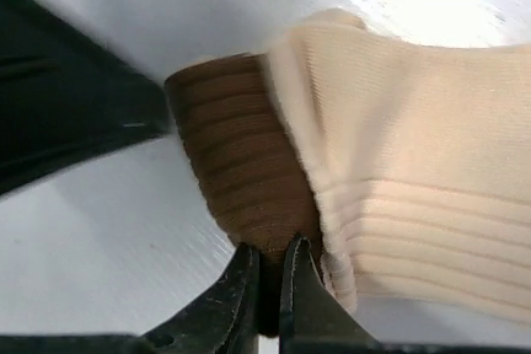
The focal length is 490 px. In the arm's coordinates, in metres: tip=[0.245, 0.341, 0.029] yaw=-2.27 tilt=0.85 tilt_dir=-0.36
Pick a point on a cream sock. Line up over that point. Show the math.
Cream sock: pixel (498, 181)
Where the gripper would land: (298, 239)
Offset right in the image ≈ 0.063 m
Offset up in the image ≈ 0.022 m
Image right, in the arm's axes = (cos(yaw), sin(yaw)) = (cos(-2.27), sin(-2.27)) = (-0.644, -0.765)
Image up, in the arm's axes = (-sin(yaw), cos(yaw)) = (0.765, -0.644)
Move = offset right · image right + offset up · image up = 0.063 · (-0.644, -0.765) + 0.022 · (0.765, -0.644) = (-0.024, -0.062) m
Target = tip + move = (0.245, 0.341) + (-0.024, -0.062) = (0.221, 0.279) m
Distance to move = √((-0.024)² + (-0.062)²) = 0.066 m
Lined up already (within 0.02 m)? 0.066 ≥ 0.02, so no
